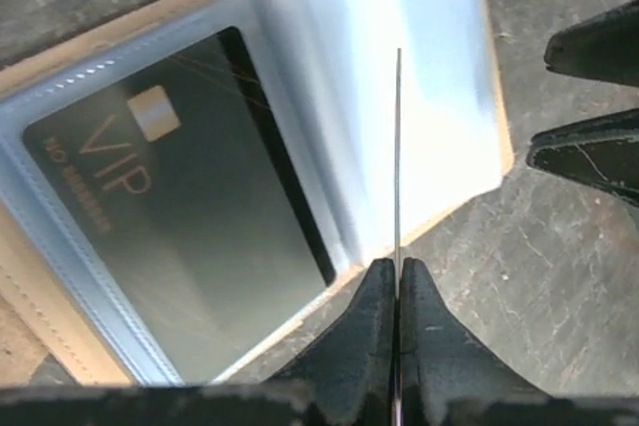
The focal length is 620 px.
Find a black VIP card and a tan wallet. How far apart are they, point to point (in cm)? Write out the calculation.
Black VIP card: at (159, 155), depth ≈ 14.5 cm
Tan wallet: at (26, 323), depth ≈ 13.8 cm
Offset across the image ≈ 4.8 cm
Depth offset = 14.5 - 13.8 = 0.7 cm
Total distance = √(offset across the image² + depth offset²) = √(4.8² + 0.7²) = 4.9 cm
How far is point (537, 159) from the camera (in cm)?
17.6
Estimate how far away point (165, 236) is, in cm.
15.2
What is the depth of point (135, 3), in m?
0.139
